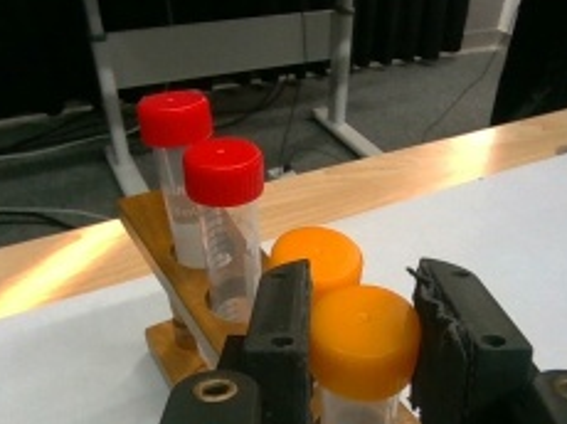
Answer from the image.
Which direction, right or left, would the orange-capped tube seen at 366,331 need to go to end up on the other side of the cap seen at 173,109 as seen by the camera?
Left.
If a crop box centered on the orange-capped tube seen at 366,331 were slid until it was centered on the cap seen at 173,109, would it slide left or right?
Left.
